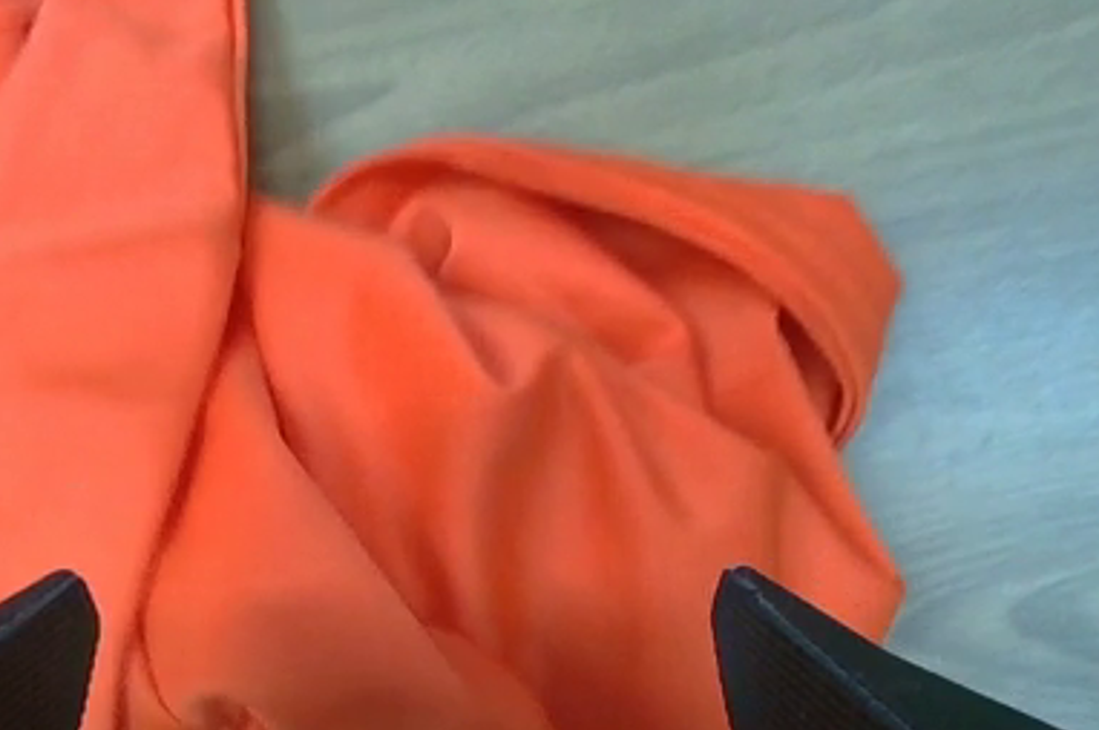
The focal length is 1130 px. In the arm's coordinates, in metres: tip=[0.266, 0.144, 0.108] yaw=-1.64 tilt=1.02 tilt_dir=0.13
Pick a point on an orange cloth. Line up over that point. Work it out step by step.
Orange cloth: at (245, 386)
Going straight down, the gripper lands at: (491, 594)
Offset right in the picture ≈ -0.047 m
Offset up in the picture ≈ 0.039 m
Picture right, in the arm's axes = (cos(yaw), sin(yaw)) = (cos(-1.64), sin(-1.64)) = (-0.069, -0.998)
Picture up, in the arm's axes = (-sin(yaw), cos(yaw)) = (0.998, -0.069)
Move = offset right · picture right + offset up · picture up = -0.047 · (-0.069, -0.998) + 0.039 · (0.998, -0.069) = (0.042, 0.044) m
Goal = tip + move = (0.266, 0.144) + (0.042, 0.044) = (0.308, 0.188) m
Distance to move = √(0.042² + 0.044²) = 0.061 m
Lined up before moving (within 0.02 m)? 0.061 ≥ 0.02, so no
